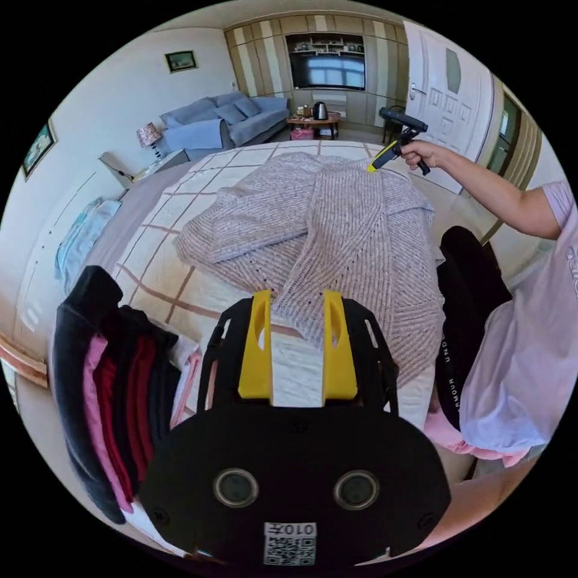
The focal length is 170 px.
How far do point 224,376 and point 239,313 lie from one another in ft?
0.130

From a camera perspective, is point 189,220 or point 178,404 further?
point 189,220

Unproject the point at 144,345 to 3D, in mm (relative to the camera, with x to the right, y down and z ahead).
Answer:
(-202, 70, 175)

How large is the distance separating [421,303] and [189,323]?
441 mm

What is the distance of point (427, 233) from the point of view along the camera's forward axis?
343 mm

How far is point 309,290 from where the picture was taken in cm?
25.1

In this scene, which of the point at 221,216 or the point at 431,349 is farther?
the point at 221,216

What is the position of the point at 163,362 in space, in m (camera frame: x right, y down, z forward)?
(-0.192, 0.102, 0.200)

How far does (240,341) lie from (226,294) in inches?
9.92

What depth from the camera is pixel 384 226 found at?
0.319m

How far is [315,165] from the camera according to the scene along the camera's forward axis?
452mm

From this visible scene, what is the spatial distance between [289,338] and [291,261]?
0.137 metres

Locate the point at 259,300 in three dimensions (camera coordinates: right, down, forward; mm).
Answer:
(-21, 4, 109)

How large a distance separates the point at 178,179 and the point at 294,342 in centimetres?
99.3

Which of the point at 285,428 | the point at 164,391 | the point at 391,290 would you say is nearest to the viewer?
the point at 285,428

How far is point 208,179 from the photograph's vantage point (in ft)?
1.832

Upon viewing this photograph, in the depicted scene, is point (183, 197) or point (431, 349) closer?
point (431, 349)

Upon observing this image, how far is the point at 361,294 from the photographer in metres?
0.257

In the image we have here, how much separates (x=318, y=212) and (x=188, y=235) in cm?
33.9

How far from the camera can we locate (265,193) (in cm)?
37.5

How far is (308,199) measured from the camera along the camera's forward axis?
364mm

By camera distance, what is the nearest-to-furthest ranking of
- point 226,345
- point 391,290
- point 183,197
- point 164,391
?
point 226,345
point 164,391
point 391,290
point 183,197

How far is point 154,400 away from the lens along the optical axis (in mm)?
171
